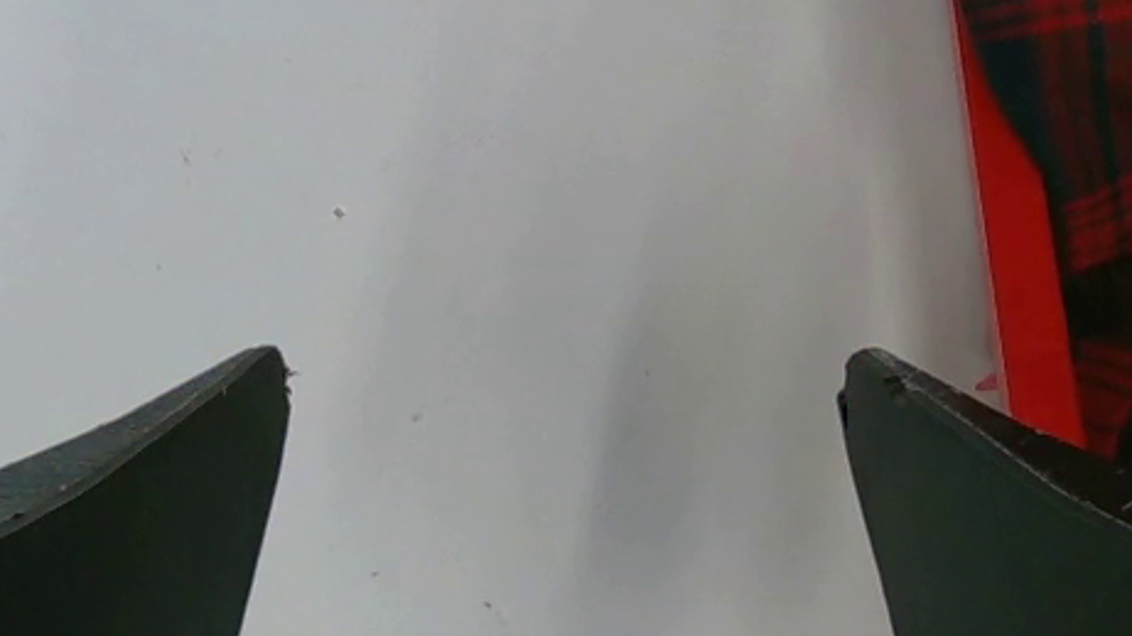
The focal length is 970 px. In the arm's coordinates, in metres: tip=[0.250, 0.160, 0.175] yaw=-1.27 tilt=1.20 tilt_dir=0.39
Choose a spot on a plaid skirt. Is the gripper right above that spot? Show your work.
Plaid skirt: at (1120, 109)
Going straight down, the gripper lands at: (686, 470)
Offset right in the picture ~ 0.112 m
Offset up in the picture ~ 0.066 m
Picture right, in the arm's axes = (cos(yaw), sin(yaw)) = (cos(-1.27), sin(-1.27)) = (0.296, -0.955)
Picture up, in the arm's axes = (-sin(yaw), cos(yaw)) = (0.955, 0.296)
Move = offset right * picture right + offset up * picture up = 0.112 * (0.296, -0.955) + 0.066 * (0.955, 0.296) = (0.096, -0.087) m
Target = tip + move = (0.250, 0.160) + (0.096, -0.087) = (0.346, 0.073) m
Distance to move = sqrt(0.096**2 + (-0.087)**2) = 0.130 m
Lined up (within 0.02 m)? 0.130 >= 0.02, so no
